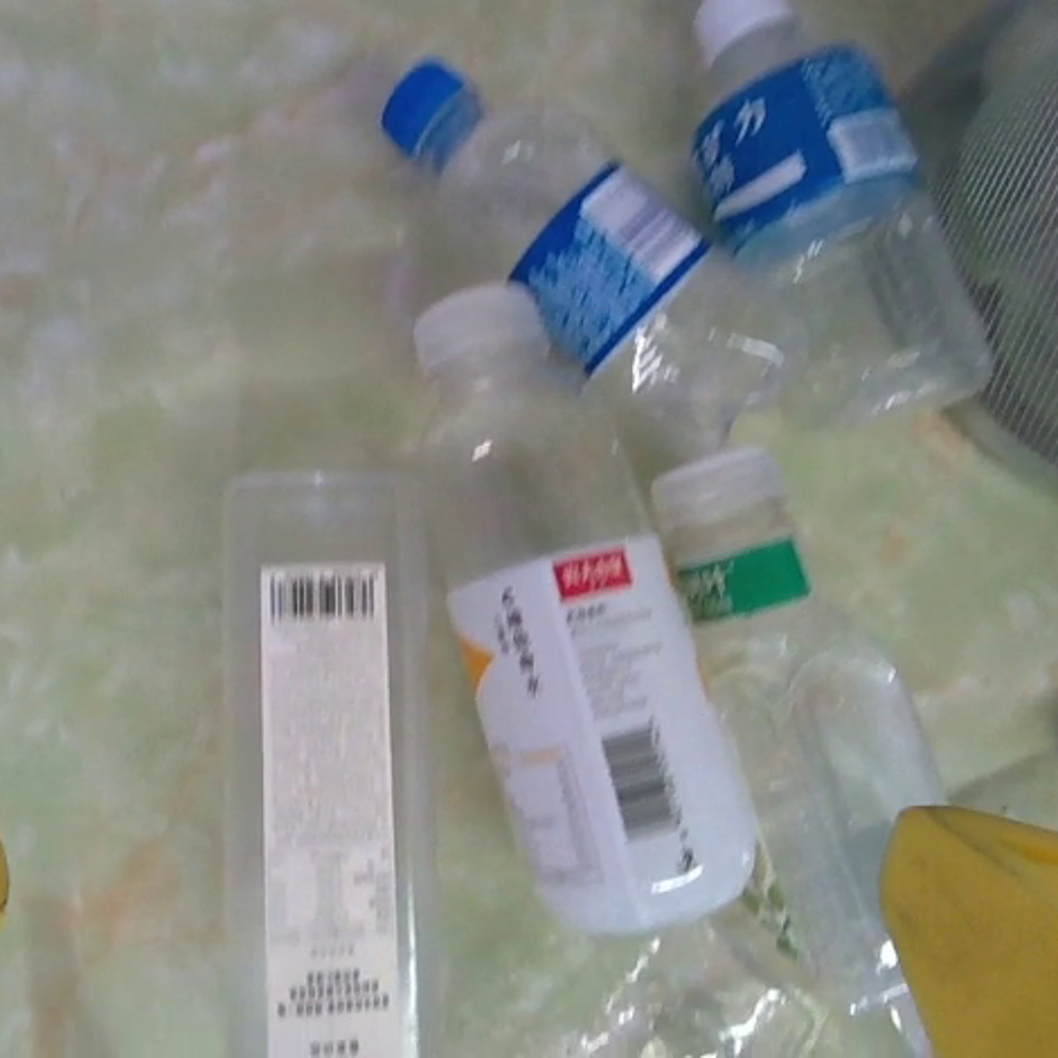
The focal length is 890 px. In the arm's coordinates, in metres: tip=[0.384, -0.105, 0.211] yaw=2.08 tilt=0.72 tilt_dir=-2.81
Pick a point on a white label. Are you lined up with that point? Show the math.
White label: at (323, 811)
Where the gripper would land if it went straight down: (360, 732)
Error right in the picture ≈ -0.010 m
Error up in the picture ≈ -0.020 m
Picture right, in the arm's axes = (cos(yaw), sin(yaw)) = (cos(2.08), sin(2.08)) = (-0.487, 0.873)
Picture up, in the arm's axes = (-sin(yaw), cos(yaw)) = (-0.873, -0.487)
Move = error right · picture right + error up · picture up = -0.010 · (-0.487, 0.873) + (-0.020) · (-0.873, -0.487) = (0.022, 0.001) m
Target = tip + move = (0.384, -0.105) + (0.022, 0.001) = (0.406, -0.104) m
Distance to move = √(0.022² + 0.001²) = 0.022 m
Lined up (within 0.02 m)? 0.022 ≥ 0.02, so no
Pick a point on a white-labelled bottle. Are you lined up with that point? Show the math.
White-labelled bottle: at (595, 734)
Where the gripper would land if it went straight down: (360, 732)
Error right in the picture ≈ 0.060 m
Error up in the picture ≈ 0.000 m
Picture right, in the arm's axes = (cos(yaw), sin(yaw)) = (cos(2.08), sin(2.08)) = (-0.487, 0.873)
Picture up, in the arm's axes = (-sin(yaw), cos(yaw)) = (-0.873, -0.487)
Move = error right · picture right + error up · picture up = 0.060 · (-0.487, 0.873) + 0.000 · (-0.873, -0.487) = (-0.029, 0.052) m
Target = tip + move = (0.384, -0.105) + (-0.029, 0.052) = (0.355, -0.053) m
Distance to move = √((-0.029)² + 0.052²) = 0.060 m
Lined up (within 0.02 m)? 0.060 ≥ 0.02, so no
